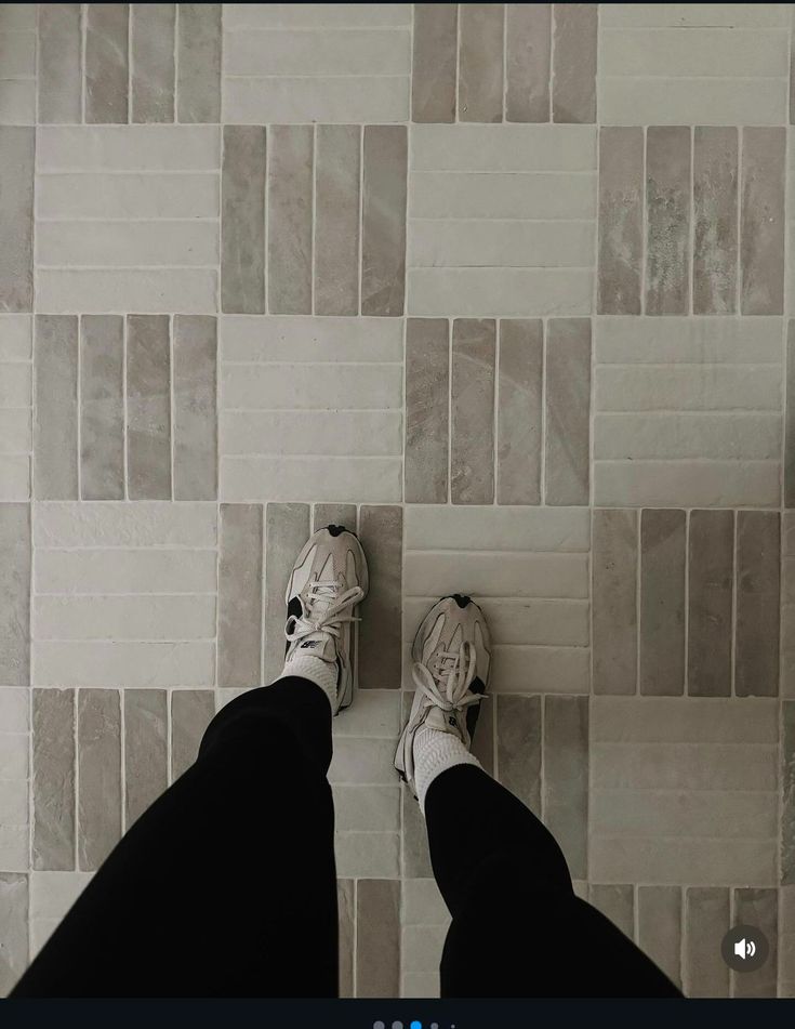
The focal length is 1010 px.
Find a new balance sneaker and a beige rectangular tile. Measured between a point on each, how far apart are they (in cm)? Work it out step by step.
New balance sneaker: at (447, 675), depth: about 125.3 cm
Beige rectangular tile: at (338, 219), depth: about 129.2 cm
Gap in the image plane: about 59.1 cm
Depth gap = 129.2 - 125.3 = 3.9 cm
Total distance = sqrt(gap in the image plane^2 + depth gap^2) = sqrt(59.1^2 + 3.9^2) = 59.2 cm
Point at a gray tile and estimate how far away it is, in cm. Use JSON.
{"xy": [383, 221], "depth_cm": 129.0}
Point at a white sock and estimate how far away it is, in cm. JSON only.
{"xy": [436, 757], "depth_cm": 118.4}
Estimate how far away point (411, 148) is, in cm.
128.7
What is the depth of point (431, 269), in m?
1.29
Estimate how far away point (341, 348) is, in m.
1.29
